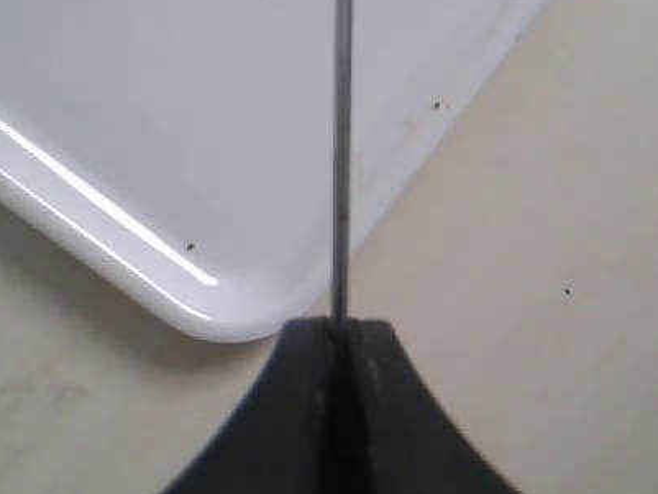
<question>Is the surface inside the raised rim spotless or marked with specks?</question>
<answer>Marked with a few specks</answer>
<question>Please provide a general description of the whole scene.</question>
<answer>A glossy white tray with a rounded corner rests on a pale beige surface. A thin grey rod extends upward from a dark, blurred gripper at the bottom of the view. A few small dark specks are scattered on the tray and on the surface beside it.</answer>
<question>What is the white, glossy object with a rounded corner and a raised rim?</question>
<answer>A white tray</answer>
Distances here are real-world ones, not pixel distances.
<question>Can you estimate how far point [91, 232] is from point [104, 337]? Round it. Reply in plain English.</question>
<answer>About 3 cm apart.</answer>
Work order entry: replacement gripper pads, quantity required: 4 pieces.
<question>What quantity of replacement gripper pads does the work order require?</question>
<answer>4 pieces</answer>
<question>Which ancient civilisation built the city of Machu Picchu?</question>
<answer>The Inca civilisation</answer>
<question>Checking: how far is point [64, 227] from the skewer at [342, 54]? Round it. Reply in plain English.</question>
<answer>Looks like 10 cm.</answer>
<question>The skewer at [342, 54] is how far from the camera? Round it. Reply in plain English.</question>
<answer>It's 24 cm away.</answer>
